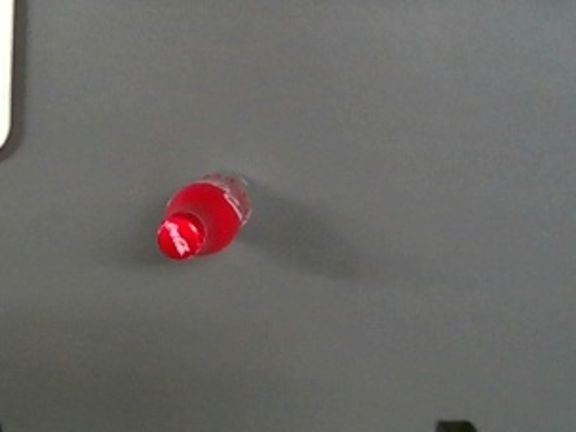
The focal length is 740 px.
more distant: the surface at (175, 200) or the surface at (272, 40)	the surface at (272, 40)
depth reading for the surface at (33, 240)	0.644 meters
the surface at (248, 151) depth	0.625 meters
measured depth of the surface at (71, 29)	0.615 meters
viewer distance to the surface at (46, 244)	0.644 meters
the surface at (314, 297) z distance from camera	0.641 meters
